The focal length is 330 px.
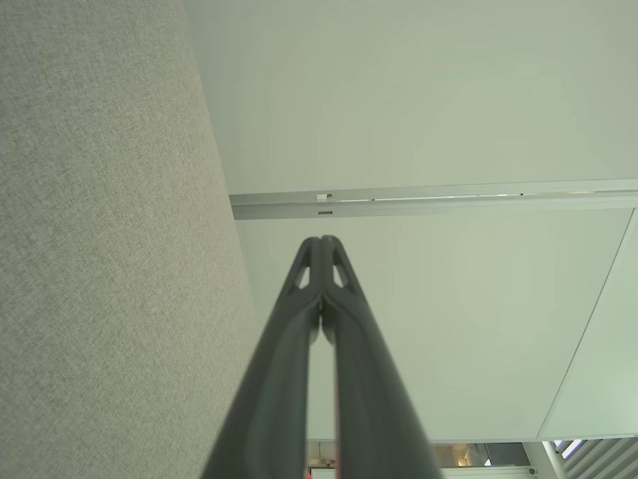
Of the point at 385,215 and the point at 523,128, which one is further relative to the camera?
the point at 385,215

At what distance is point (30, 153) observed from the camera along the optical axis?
148 mm

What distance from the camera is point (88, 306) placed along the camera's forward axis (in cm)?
18.4

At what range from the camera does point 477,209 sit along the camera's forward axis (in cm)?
71.3

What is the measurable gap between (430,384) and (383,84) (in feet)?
2.904

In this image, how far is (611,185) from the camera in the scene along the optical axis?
662mm

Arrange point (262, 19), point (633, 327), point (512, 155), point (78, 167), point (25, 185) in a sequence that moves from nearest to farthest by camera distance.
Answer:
point (25, 185) → point (78, 167) → point (262, 19) → point (512, 155) → point (633, 327)

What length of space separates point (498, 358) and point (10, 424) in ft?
3.565

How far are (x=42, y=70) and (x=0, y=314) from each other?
0.122 m

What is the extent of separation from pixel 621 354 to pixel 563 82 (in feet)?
2.615

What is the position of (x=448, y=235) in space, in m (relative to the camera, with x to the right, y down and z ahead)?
(0.302, -0.009, 0.770)

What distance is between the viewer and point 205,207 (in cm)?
34.4

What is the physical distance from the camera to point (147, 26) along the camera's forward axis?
24.6cm

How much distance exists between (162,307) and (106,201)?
3.89 inches

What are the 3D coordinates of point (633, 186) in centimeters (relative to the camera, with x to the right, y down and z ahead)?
(64.2, -10.8, 66.1)

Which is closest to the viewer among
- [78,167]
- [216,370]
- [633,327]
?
[78,167]

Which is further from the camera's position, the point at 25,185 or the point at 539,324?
the point at 539,324

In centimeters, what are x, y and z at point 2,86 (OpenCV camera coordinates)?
(-14.3, -6.9, 13.3)

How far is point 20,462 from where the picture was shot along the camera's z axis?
0.472 ft

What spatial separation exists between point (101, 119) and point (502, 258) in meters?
0.830

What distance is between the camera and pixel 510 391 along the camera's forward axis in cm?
103.5

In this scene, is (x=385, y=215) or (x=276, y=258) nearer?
(x=385, y=215)

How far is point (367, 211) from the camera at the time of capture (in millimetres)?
761
